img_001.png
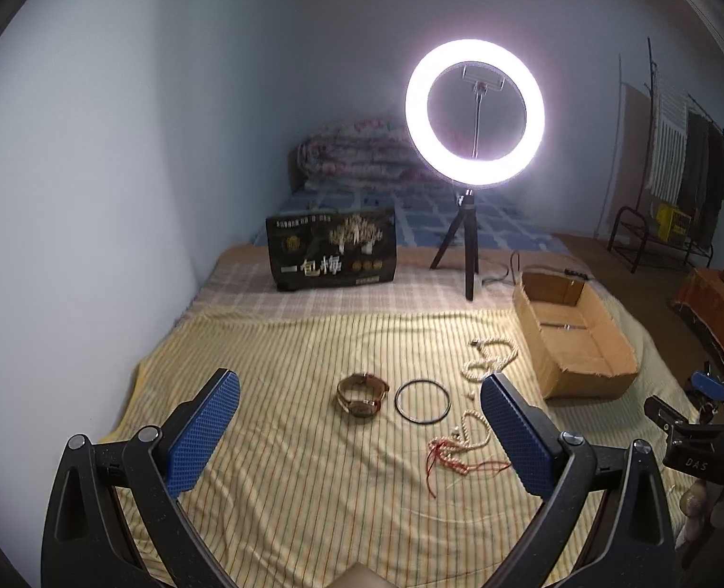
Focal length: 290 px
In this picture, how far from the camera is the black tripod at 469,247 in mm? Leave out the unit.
516
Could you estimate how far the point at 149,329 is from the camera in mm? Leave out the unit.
376
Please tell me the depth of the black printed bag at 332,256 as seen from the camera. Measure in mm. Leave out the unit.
528
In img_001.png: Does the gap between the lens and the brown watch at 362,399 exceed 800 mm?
No.
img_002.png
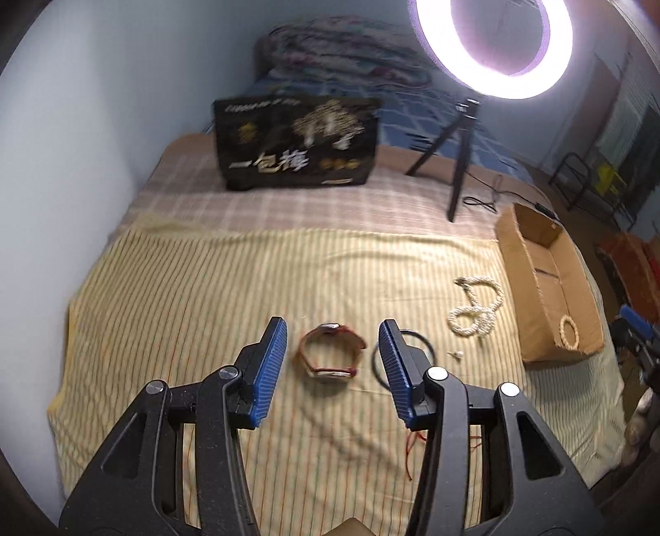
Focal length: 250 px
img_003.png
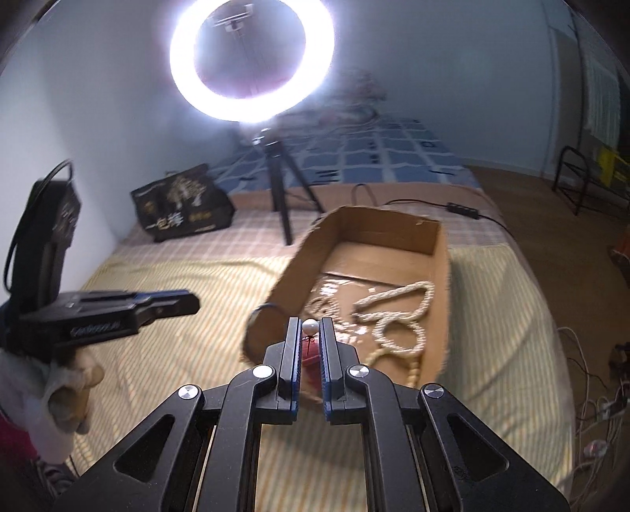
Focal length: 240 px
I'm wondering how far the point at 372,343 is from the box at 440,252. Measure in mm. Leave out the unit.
140
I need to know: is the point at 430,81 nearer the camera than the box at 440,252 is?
No.
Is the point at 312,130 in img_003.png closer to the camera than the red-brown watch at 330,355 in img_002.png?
No.
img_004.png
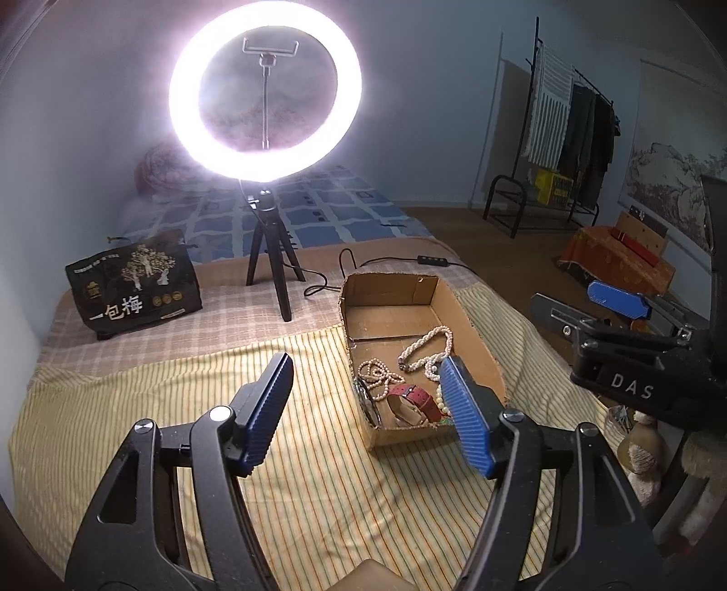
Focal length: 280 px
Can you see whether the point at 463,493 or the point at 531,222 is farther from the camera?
point at 531,222
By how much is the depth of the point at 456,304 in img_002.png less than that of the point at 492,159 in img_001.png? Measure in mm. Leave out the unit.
153
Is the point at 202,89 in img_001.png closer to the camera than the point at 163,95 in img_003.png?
Yes.
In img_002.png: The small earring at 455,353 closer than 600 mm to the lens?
Yes.
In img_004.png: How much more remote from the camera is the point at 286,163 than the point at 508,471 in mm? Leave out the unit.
298
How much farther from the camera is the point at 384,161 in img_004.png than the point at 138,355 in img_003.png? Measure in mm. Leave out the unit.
1409
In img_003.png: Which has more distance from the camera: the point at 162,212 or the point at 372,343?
point at 162,212
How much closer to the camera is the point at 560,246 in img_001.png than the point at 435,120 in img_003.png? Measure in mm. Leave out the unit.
423
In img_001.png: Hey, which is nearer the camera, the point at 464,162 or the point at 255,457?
point at 255,457
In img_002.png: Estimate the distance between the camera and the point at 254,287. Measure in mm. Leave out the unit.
265
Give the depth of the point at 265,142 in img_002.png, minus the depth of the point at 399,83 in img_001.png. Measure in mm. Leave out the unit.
-922
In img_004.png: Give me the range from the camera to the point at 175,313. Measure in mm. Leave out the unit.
388
